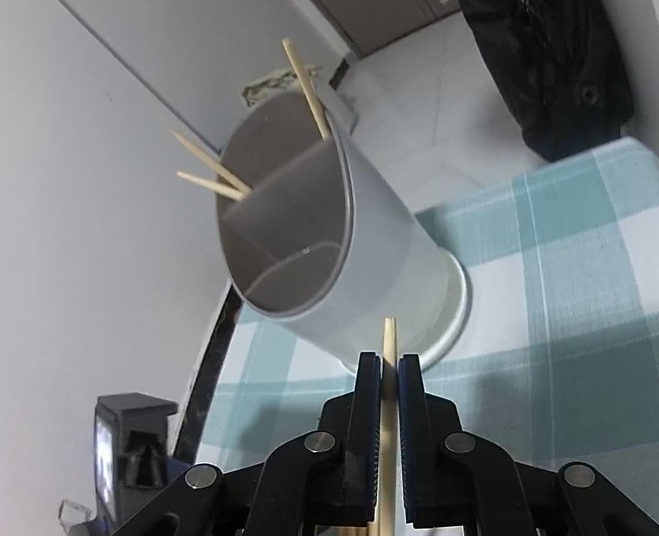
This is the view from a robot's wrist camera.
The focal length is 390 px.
- Range to point <626, 282>? Tell me briefly.
- I'd say 178 mm.
- how about point <601, 61>, is it farther than 140 mm from the camera
Return a boolean.
- True
- Need depth of point <415, 390> from the camera. Tell me briefly.
- The camera is 97 mm from point <415, 390>.
- What's the spatial distance between point <626, 282> and point <80, 286>? Tell me briefly.
- That's roughly 1221 mm.
- What's farther from the viewpoint: point <80, 286> or point <369, 112>? Tell me briefly.
- That's point <369, 112>.
